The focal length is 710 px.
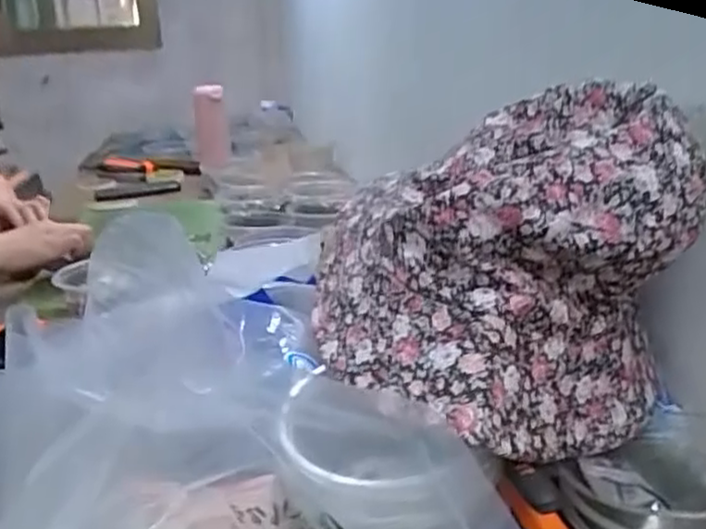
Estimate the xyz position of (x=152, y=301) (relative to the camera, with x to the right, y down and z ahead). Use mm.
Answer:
(-124, 23, 438)

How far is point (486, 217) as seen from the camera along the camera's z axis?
0.339 m

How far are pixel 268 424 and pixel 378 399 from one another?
0.057 m

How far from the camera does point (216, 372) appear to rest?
391mm

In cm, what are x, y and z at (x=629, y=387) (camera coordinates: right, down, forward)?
(15.9, 7.1, 40.8)

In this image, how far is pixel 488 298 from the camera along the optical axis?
35.0 centimetres

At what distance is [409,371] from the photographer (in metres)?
0.359

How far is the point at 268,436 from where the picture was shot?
1.142 feet

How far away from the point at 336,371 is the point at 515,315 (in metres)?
0.104

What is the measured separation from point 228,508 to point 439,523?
99 mm

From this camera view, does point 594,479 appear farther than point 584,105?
No

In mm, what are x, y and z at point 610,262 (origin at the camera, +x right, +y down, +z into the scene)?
(126, -1, 348)

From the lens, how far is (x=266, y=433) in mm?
352

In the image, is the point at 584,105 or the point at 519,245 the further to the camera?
the point at 584,105

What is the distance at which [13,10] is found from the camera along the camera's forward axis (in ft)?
6.933

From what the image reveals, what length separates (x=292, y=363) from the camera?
410mm

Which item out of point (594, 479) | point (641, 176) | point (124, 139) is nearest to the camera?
point (641, 176)

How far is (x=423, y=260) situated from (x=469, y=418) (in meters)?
0.088

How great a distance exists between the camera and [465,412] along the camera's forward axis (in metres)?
0.329

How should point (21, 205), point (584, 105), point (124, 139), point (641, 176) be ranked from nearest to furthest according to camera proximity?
point (641, 176), point (584, 105), point (21, 205), point (124, 139)

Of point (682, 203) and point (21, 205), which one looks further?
point (21, 205)

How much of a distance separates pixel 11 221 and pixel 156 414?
0.745 metres

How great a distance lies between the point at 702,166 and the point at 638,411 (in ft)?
0.473
